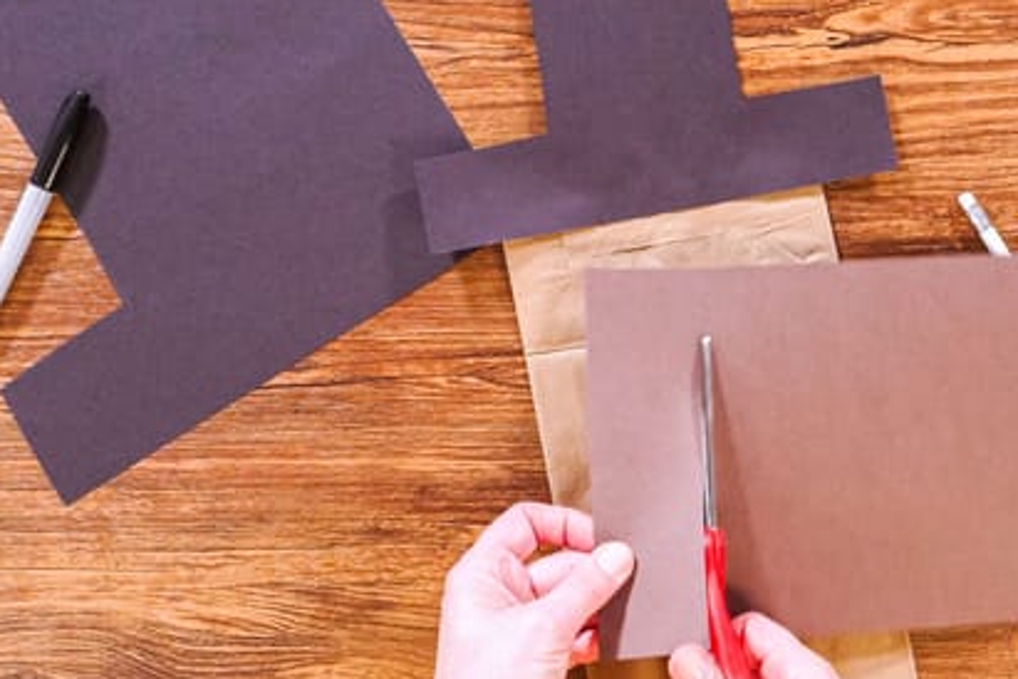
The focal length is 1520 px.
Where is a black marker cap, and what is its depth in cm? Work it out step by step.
Location: (60, 140)
Edges: (40, 187), (82, 92)
Apparent span = √((82 - 40)² + (187 - 92)²) = 104 px
True span ≈ 5.0 cm
Depth = focal length × true span / apparent span = 1520 × 5.0 / 104 = 73.1 cm
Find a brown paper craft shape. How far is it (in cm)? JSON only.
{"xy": [830, 442], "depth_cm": 73.5}
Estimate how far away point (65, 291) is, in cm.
75.7
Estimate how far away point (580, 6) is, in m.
0.752
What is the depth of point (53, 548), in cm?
75.8
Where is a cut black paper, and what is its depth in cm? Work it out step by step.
Location: (645, 115)
Edges: (417, 164), (878, 80)
Apparent span = √((878 - 417)² + (164 - 80)²) = 469 px
True span ≈ 23.2 cm
Depth = focal length × true span / apparent span = 1520 × 23.2 / 469 = 75.2 cm
